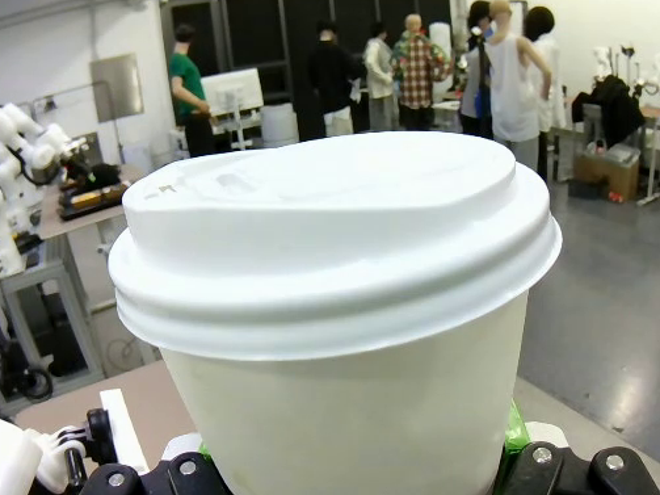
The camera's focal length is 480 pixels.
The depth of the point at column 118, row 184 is 2.09 m.
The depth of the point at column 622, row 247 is 3.03 m.
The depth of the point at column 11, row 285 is 1.73 m.
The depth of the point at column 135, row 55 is 5.55 m.
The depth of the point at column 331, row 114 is 4.42 m.
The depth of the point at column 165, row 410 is 0.75 m.
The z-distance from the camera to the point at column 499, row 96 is 2.60 m.
